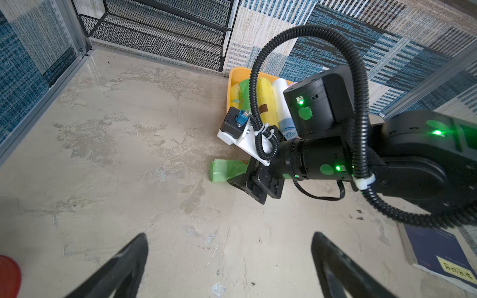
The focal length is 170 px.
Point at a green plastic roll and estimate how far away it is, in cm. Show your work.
Pixel: (224, 169)
Endpoints: (228, 160), (228, 178)
Apparent size = 178 - 160 = 18 px
Actual size ~ 3.8 cm
Depth = focal length * actual size / apparent size = 170 * 3.8 / 18 = 35.9 cm
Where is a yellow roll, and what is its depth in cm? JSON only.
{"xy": [265, 98], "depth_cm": 37.7}
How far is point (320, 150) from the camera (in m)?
0.190
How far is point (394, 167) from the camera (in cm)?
13.8
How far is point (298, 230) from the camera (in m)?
0.352
